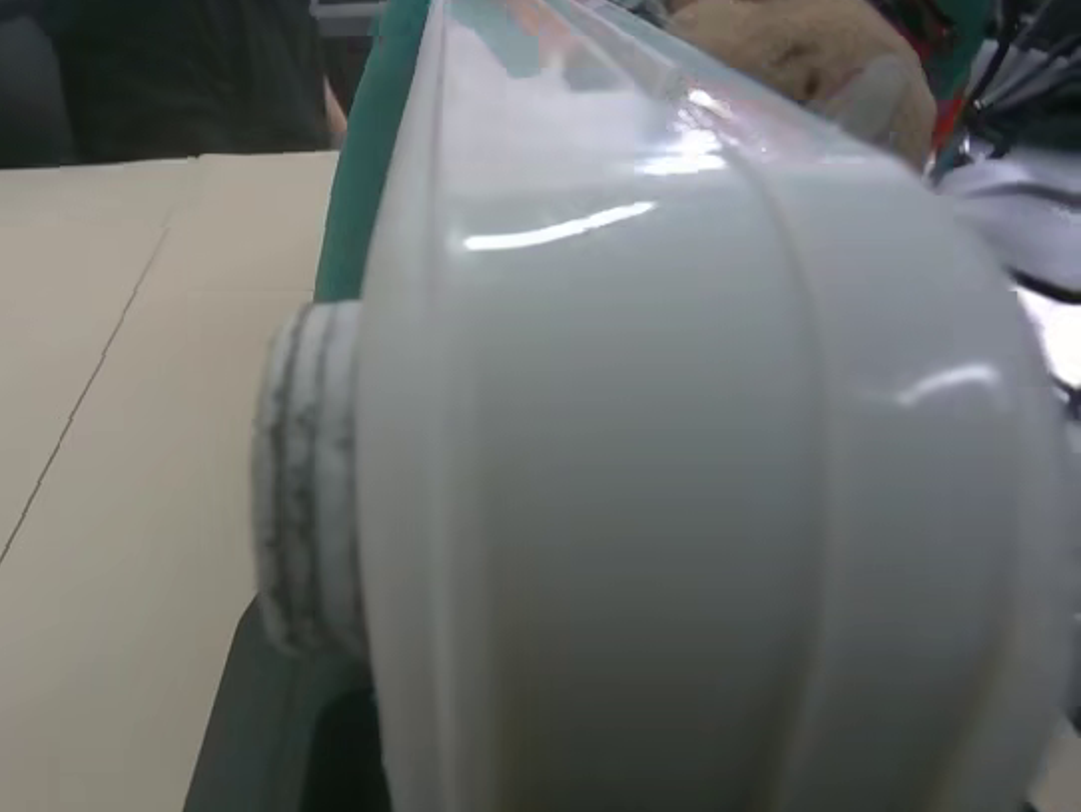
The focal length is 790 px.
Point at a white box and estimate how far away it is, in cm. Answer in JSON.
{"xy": [683, 467], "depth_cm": 4.5}
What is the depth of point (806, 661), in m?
0.045
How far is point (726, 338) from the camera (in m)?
0.047
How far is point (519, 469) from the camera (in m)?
0.046
